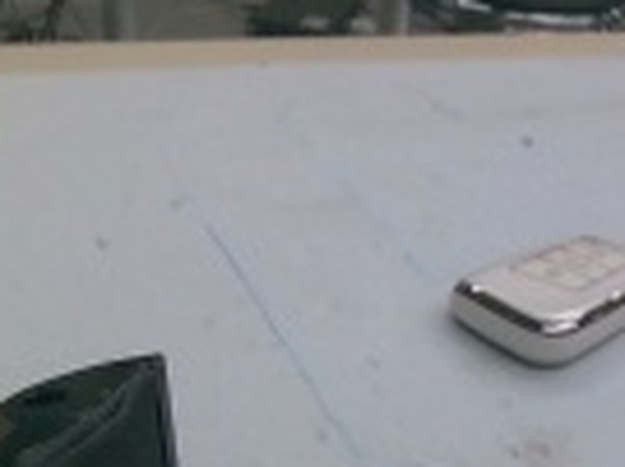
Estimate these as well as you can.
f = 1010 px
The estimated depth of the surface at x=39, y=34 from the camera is 204.8 centimeters.
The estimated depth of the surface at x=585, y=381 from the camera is 27.4 centimeters.
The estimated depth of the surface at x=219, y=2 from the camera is 249.2 centimeters.
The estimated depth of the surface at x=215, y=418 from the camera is 25.5 centimeters.
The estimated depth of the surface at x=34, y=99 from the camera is 41.2 centimeters.
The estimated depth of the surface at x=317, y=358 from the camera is 27.8 centimeters.
